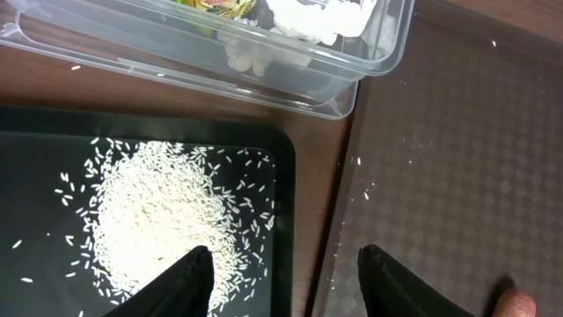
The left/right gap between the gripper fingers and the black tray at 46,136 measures 7.7 in left.
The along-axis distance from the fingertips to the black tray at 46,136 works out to 5.7 in.
